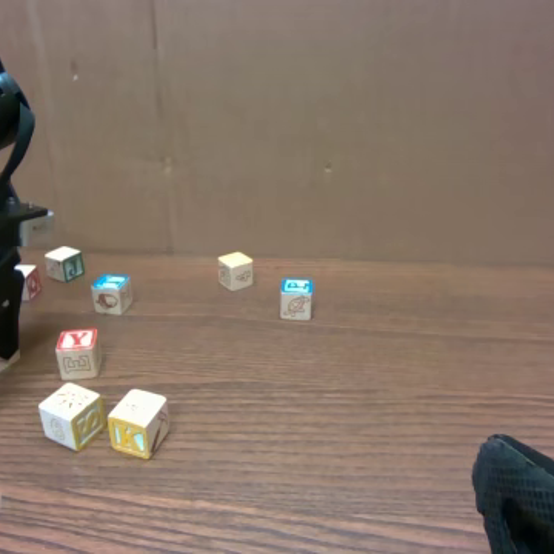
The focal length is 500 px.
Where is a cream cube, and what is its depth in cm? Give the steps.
Position in the image: (73, 408)
Edge pixels: (50, 437), (95, 393)
Span in pixels = sqrt((95 - 50)^2 + (437 - 393)^2) = 63 px
Real span: about 4.3 cm
Distance = focal length * real span / span in pixels = 500 * 4.3 / 63 = 34.1 cm
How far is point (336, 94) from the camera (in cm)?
54.4
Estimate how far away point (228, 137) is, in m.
0.580
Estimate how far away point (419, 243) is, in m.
0.608
